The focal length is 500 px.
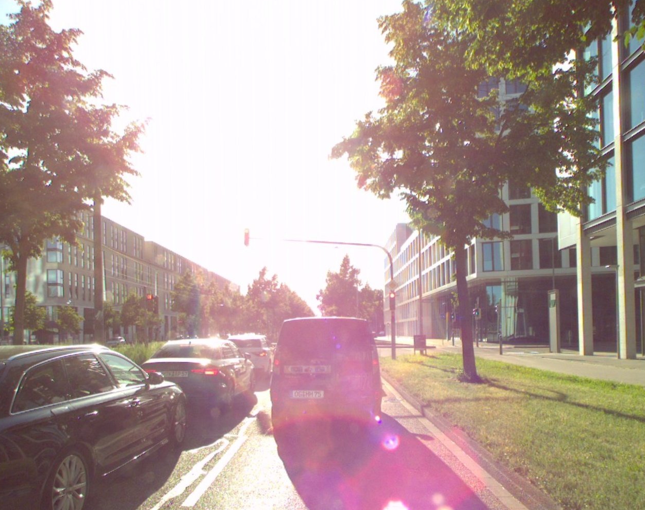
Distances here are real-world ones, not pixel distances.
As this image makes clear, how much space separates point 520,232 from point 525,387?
40534 mm

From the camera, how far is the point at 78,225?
16.6 m

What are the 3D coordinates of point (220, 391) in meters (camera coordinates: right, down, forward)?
(-1.88, 2.49, 8.98)

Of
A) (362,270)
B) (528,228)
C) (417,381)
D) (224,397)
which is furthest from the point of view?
(362,270)

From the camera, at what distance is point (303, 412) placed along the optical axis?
287 inches

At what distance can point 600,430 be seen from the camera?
657 cm

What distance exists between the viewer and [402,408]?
9827 mm

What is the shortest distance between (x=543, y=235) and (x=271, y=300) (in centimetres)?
3715

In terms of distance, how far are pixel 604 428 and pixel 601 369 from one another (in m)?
14.1

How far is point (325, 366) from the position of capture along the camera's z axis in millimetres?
7424

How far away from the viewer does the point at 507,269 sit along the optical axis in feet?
160

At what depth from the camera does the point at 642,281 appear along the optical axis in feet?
85.5

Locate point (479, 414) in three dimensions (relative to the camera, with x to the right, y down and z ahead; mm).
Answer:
(2535, 2547, 7756)

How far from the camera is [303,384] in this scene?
24.1 ft

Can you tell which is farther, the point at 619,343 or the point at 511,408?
the point at 619,343

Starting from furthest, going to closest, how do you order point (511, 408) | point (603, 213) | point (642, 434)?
point (603, 213)
point (511, 408)
point (642, 434)

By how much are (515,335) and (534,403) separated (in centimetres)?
4665

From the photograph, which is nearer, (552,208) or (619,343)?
(552,208)

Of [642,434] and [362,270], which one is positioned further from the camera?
[362,270]

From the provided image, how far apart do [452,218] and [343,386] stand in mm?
7037

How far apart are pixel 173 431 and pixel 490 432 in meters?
4.26

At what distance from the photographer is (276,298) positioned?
68.9m

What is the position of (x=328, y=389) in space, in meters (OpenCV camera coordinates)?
(0.10, 2.01, 7.32)
